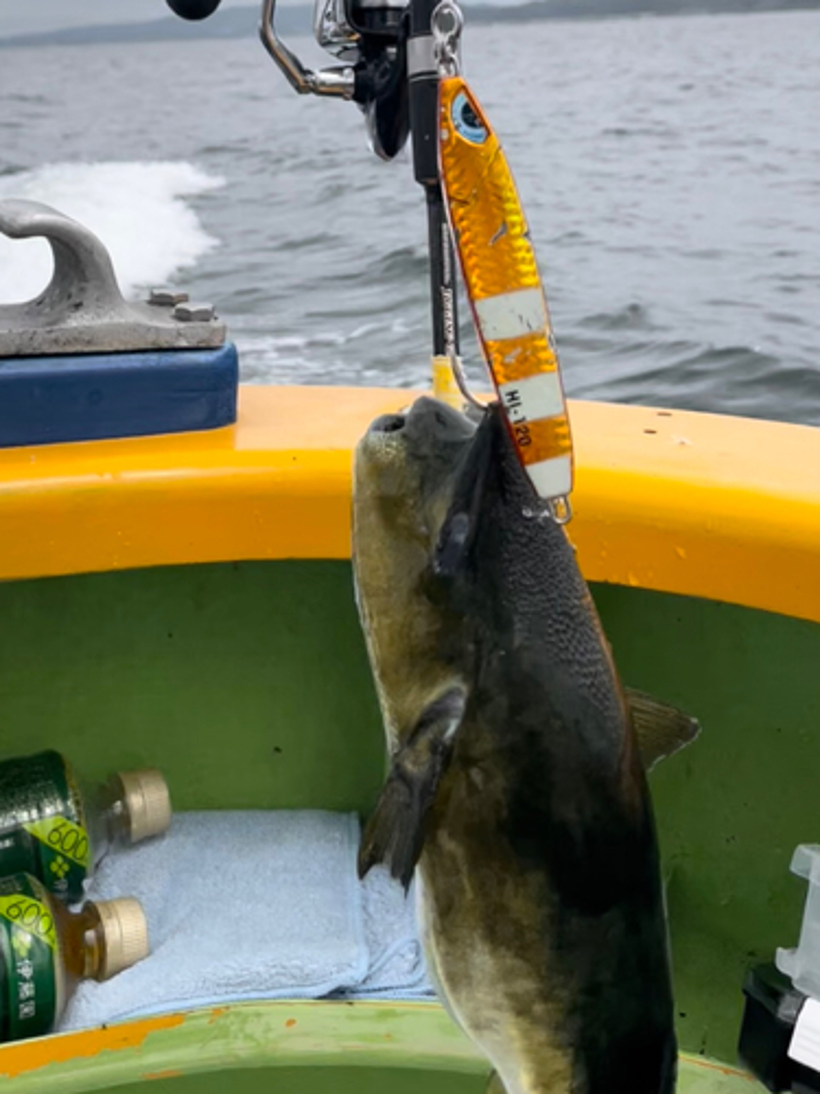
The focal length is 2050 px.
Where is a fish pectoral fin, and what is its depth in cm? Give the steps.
Pixel: (412, 790)
Endpoints: (364, 876), (453, 688)
Size in pixels = sqrt((453 - 364)^2 + (876 - 688)^2) = 208 px
Actual size: about 5.2 cm
Depth = focal length * actual size / size in pixels = 2050 * 5.2 / 208 = 51.2 cm
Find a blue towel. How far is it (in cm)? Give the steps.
Pixel: (256, 920)
Endpoints: (90, 898), (410, 906)
Size in pixels = sqrt((410 - 90)^2 + (906 - 898)^2) = 320 px
Actual size: about 13.1 cm
Depth = focal length * actual size / size in pixels = 2050 * 13.1 / 320 = 83.9 cm
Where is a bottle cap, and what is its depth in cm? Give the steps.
Pixel: (121, 935)
Endpoints: (114, 974), (125, 898)
Size in pixels = sqrt((125 - 114)^2 + (974 - 898)^2) = 77 px
Actual size: about 3.0 cm
Depth = focal length * actual size / size in pixels = 2050 * 3.0 / 77 = 79.9 cm
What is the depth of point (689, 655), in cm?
81.0
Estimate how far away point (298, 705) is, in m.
0.879
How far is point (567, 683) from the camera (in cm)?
52.8
